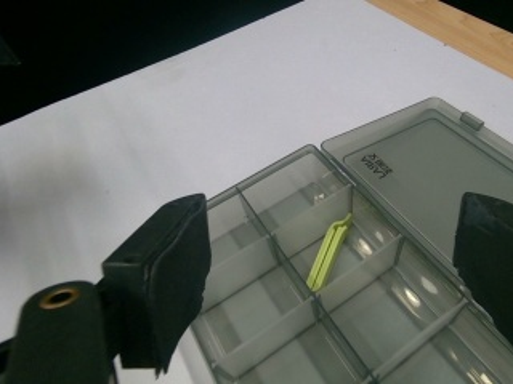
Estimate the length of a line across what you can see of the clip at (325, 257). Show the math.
True size ~ 5.6 cm
Edge pixels: (312, 289), (343, 217)
Size in pixels = sqrt((343 - 312)**2 + (289 - 217)**2) = 78 px
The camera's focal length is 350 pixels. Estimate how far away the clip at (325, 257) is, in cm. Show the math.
Depth = focal length * true size / size in pixels = 350 * 5.6 / 78 = 25.1 cm
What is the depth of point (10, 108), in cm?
44.1
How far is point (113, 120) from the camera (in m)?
0.370
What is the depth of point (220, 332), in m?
0.223
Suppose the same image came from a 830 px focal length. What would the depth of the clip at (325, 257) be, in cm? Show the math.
Depth = focal length * true size / size in pixels = 830 * 5.6 / 78 = 59.6 cm
